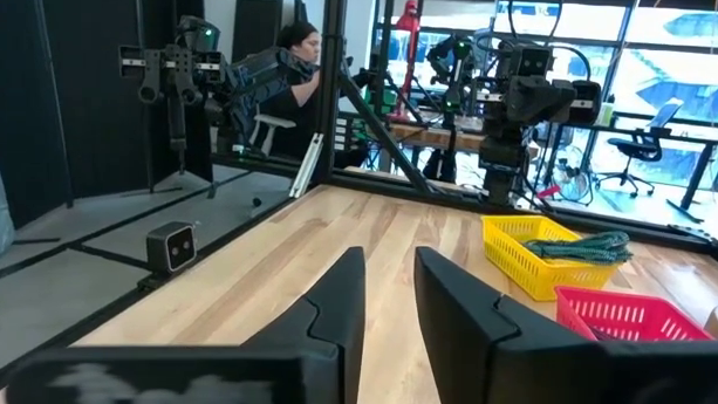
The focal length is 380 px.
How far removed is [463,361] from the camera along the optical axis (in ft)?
0.251

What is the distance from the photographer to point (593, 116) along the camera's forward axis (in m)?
0.535

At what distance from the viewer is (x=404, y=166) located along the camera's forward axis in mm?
765

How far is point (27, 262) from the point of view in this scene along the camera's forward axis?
193.9 centimetres

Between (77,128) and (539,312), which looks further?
(77,128)

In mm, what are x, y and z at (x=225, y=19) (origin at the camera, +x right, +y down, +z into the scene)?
(-1250, -1712, 3560)

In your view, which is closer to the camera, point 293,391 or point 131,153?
point 293,391

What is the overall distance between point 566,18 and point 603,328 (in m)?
5.415

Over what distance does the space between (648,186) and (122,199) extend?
5.144m

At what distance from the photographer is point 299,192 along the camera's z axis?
74.1 cm

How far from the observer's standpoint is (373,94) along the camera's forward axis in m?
2.064

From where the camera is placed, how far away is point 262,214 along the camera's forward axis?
0.630 meters

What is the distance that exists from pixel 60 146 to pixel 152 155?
722mm

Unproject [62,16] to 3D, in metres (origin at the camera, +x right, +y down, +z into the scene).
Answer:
(-1.786, -1.116, 2.288)

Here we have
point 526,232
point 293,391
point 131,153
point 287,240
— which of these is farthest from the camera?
point 131,153

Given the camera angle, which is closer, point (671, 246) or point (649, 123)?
point (671, 246)

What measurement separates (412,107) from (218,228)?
149.0cm

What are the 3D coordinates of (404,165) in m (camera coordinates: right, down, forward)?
(0.092, -0.073, 0.764)

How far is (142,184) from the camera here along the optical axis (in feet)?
10.028

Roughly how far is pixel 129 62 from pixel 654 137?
483.8cm

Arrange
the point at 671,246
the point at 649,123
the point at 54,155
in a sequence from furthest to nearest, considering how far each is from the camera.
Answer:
1. the point at 649,123
2. the point at 54,155
3. the point at 671,246

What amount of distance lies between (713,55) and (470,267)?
510.9 centimetres

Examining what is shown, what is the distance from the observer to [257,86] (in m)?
0.858
